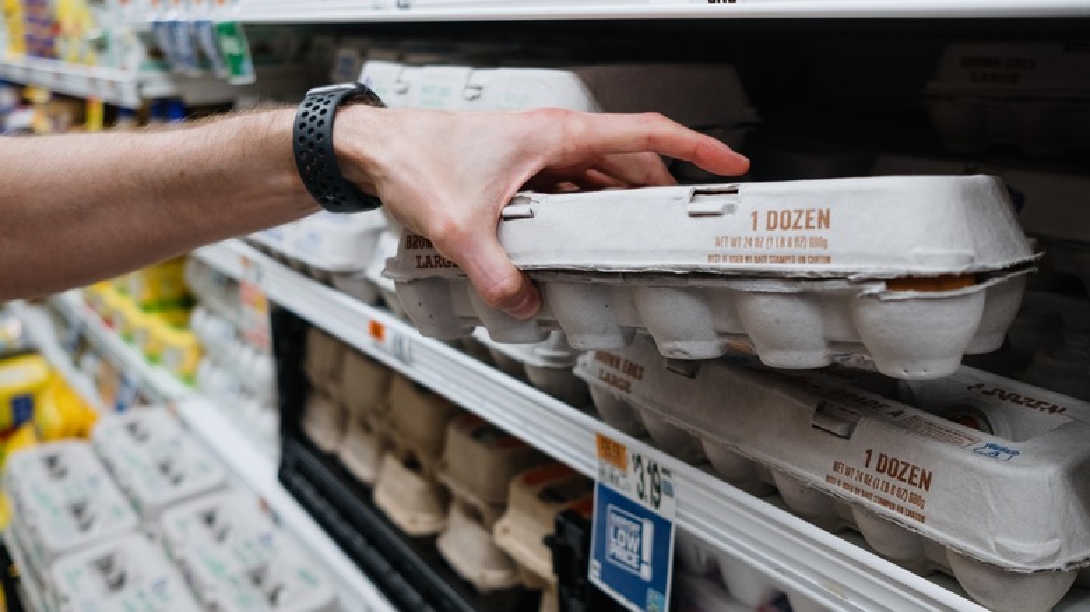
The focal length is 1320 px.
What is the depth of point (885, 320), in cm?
51.0
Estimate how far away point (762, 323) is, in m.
0.539
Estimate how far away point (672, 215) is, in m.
0.550
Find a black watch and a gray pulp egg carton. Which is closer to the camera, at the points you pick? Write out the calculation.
Black watch: at (322, 147), depth: about 66.9 cm
Gray pulp egg carton: at (755, 271), depth: about 52.9 cm
Compare the depths: 52.9 < 66.9
Closer: gray pulp egg carton
